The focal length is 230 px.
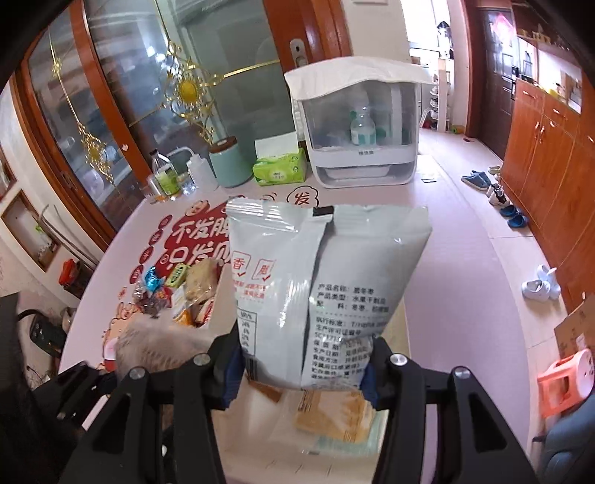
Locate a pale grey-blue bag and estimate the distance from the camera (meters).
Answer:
(327, 282), 0.084 meters

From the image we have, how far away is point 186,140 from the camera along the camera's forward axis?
640 millimetres

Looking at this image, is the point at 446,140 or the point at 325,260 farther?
the point at 446,140

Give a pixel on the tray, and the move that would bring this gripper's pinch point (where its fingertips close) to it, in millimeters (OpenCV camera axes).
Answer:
(260, 443), offset (-50, 202, 86)

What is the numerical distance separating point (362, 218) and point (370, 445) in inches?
11.19

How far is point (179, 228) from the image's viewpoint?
0.58 metres

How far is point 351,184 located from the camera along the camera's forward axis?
1.692ft

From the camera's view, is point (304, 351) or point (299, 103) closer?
point (304, 351)

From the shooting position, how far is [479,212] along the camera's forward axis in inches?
50.10

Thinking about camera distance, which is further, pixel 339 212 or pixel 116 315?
pixel 116 315

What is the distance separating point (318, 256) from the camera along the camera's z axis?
0.286ft

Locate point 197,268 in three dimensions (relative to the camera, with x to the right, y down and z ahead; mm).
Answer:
(-200, 24, 420)

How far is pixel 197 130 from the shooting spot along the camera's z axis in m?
0.61

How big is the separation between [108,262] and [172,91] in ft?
1.98

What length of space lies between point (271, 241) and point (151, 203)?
0.89m

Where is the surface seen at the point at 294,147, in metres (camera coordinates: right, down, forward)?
(-0.009, -0.288, 0.554)

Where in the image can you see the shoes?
(515,220)

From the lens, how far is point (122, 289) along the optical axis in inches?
18.87

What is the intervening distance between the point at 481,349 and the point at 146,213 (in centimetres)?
101.5

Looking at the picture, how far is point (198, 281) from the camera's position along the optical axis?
39.2 cm
